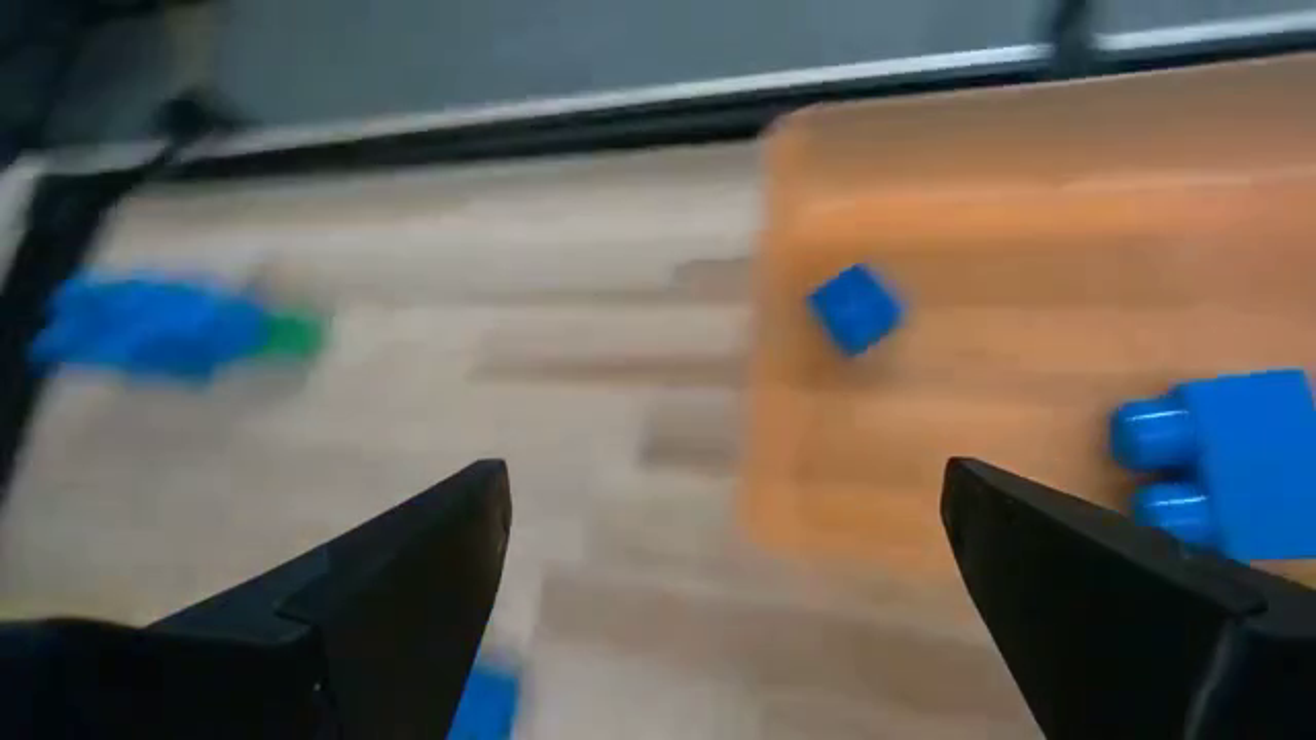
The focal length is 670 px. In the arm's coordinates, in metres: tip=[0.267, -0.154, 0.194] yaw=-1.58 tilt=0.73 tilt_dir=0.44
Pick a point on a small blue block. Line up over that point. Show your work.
Small blue block: at (856, 307)
Going straight down, the gripper lands at: (864, 535)
Offset right in the image ≈ 0.007 m
Offset up in the image ≈ 0.098 m
Image right, in the arm's axes = (cos(yaw), sin(yaw)) = (cos(-1.58), sin(-1.58)) = (-0.009, -1.000)
Image up, in the arm's axes = (-sin(yaw), cos(yaw)) = (1.000, -0.009)
Move = offset right · image right + offset up · image up = 0.007 · (-0.009, -1.000) + 0.098 · (1.000, -0.009) = (0.098, -0.008) m
Goal = tip + move = (0.267, -0.154) + (0.098, -0.008) = (0.365, -0.162) m
Length of the move = √(0.098² + (-0.008)²) = 0.098 m
Lined up before moving (within 0.02 m)? 0.098 ≥ 0.02, so no
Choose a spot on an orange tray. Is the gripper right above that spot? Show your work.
Orange tray: at (1080, 214)
Going straight down, the gripper lands at: (864, 535)
Offset right in the image ≈ 0.108 m
Offset up in the image ≈ 0.141 m
Image right, in the arm's axes = (cos(yaw), sin(yaw)) = (cos(-1.58), sin(-1.58)) = (-0.009, -1.000)
Image up, in the arm's axes = (-sin(yaw), cos(yaw)) = (1.000, -0.009)
Move = offset right · image right + offset up · image up = 0.108 · (-0.009, -1.000) + 0.141 · (1.000, -0.009) = (0.140, -0.109) m
Goal = tip + move = (0.267, -0.154) + (0.140, -0.109) = (0.407, -0.263) m
Length of the move = √(0.140² + (-0.109)²) = 0.177 m
Lined up (within 0.02 m)? 0.177 ≥ 0.02, so no
